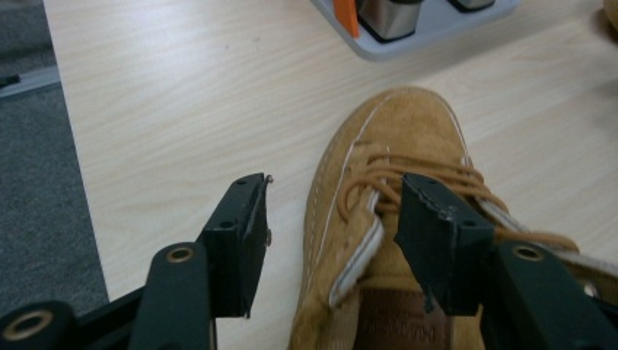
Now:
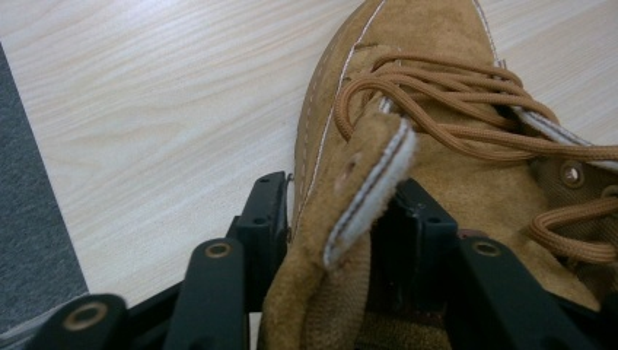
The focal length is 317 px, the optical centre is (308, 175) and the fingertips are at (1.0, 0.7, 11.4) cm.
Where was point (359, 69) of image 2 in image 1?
[357, 161]
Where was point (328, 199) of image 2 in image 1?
[332, 266]
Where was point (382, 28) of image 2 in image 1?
[376, 129]
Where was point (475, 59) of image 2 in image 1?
[447, 155]
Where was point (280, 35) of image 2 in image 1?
[294, 125]
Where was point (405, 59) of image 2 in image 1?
[392, 156]
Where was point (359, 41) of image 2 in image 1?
[357, 138]
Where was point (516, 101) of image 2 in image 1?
[477, 192]
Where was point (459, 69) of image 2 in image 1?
[434, 165]
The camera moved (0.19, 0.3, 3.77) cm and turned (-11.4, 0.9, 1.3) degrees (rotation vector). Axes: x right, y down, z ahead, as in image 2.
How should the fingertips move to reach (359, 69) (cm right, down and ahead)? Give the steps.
In image 1: (357, 161)
Lens distortion: small
Corrected for the turn = (357, 161) rotated by (11.4, -0.9, -1.3) degrees = (352, 95)
Shift in y = 95 − 69 = 26 px
Pixels from centre = 95 − 175 = -80 px
Depth = (focal length × move down − pixels from centre × move ahead) ÷ shift = (317 × 0.3 − (-80) × 3.77) ÷ 26 = (95.1 − (-301.6)) ÷ 26 = 396.7 ÷ 26 = 15.3 cm
Right of the camera = (x − centre x) × depth ÷ focal length = (359 − 308) × 15.3 ÷ 317 = 2.5 cm
Down from the camera = (y − centre y) × depth ÷ focal length = (69 − 175) × 15.3 ÷ 317 = -5.1 cm
From the fingertips = (right, down, depth) − fingertips = (2.5, -5.1, 15.3) − (1.0, 0.7, 11.4) = (1.5, -5.8, 3.9) cm
Between the fingers? no
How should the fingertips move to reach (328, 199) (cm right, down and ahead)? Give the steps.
In image 1: (332, 266)
Lens distortion: small
Corrected for the turn = (332, 266) rotated by (11.4, -0.9, -1.3) degrees = (328, 200)
Shift in y = 200 − 199 = 1 px, too small to triangulate
Depth by eye ≈ 7.0 cm
Right of the camera = (x − centre x) × depth ÷ focal length = (328 − 308) × 7.0 ÷ 317 = 0.4 cm
Down from the camera = (y − centre y) × depth ÷ focal length = (199 − 175) × 7.0 ÷ 317 = 0.5 cm
From the fingertips = (right, down, depth) − fingertips = (0.4, 0.5, 7.0) − (1.0, 0.7, 11.4) = (-0.6, -0.2, -4.4) cm
Between the fingers? maybe
